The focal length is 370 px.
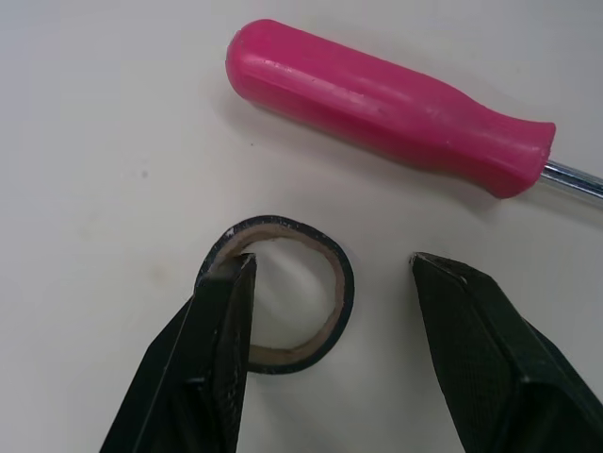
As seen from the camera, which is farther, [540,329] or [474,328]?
[540,329]

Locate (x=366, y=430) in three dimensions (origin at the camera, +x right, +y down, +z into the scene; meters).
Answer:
(0.016, 0.053, 0.095)

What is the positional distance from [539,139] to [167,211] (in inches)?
3.99

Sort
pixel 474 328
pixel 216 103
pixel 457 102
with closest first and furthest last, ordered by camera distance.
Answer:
pixel 474 328 < pixel 457 102 < pixel 216 103

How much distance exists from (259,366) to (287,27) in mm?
90

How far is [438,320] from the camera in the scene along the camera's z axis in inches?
3.52

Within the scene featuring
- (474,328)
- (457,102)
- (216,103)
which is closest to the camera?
(474,328)

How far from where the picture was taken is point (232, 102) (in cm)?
11.3

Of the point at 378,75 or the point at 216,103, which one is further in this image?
the point at 216,103

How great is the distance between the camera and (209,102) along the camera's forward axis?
11.5cm

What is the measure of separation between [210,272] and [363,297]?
0.041m

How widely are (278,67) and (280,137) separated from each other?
0.021m

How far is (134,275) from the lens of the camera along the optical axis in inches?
4.21

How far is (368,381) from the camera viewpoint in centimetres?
9.7

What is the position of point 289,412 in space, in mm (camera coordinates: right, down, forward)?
(-4, 50, 98)

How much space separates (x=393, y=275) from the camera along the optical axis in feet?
0.332

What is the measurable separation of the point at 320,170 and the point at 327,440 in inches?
2.89

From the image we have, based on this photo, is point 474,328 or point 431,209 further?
point 431,209

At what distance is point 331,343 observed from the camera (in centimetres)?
9.8

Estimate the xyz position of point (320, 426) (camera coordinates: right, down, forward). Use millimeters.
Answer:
(4, 53, 97)

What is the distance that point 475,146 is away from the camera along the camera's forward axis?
91mm

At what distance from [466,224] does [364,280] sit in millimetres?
33

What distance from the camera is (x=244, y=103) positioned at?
0.113 meters
